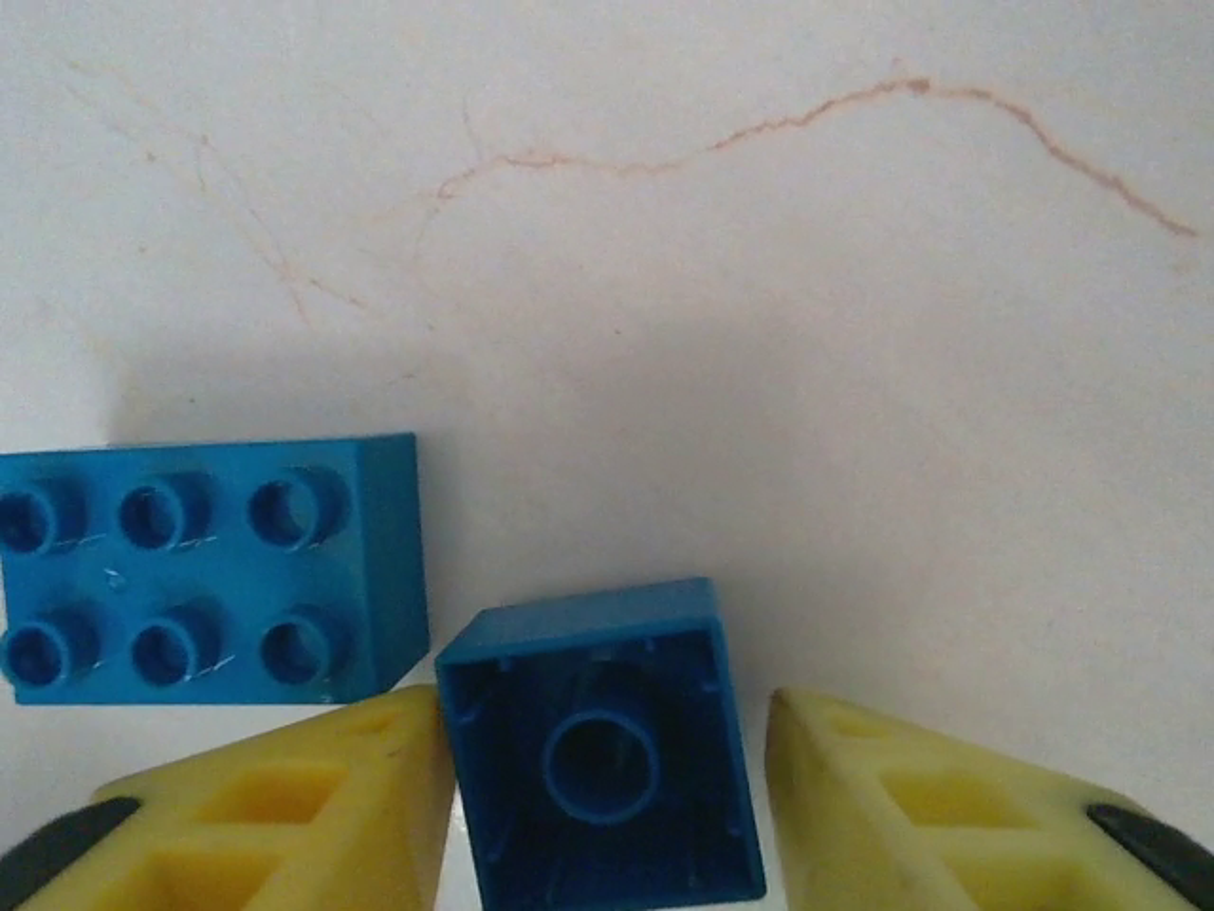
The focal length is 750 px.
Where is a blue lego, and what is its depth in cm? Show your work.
Position in the image: (224, 570)
Opposite edges: (204, 445), (216, 703)
Span in pixels = sqrt((216 - 204)^2 + (703 - 445)^2) = 258 px
Real span: about 3.1 cm
Depth = focal length * real span / span in pixels = 750 * 3.1 / 258 = 9.0 cm
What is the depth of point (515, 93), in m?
0.10
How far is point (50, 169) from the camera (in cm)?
10.6
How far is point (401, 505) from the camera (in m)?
0.10
